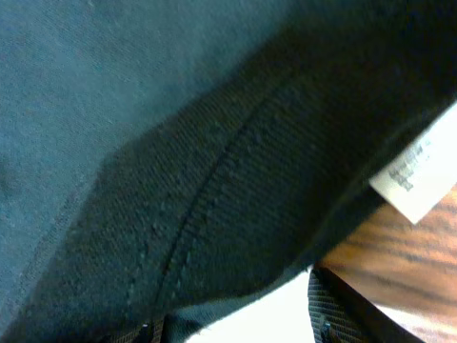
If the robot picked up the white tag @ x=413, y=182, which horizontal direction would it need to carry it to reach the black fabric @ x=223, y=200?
Left.

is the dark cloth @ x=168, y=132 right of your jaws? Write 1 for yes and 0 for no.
0

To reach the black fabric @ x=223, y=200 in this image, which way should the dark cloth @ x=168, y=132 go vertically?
Down.

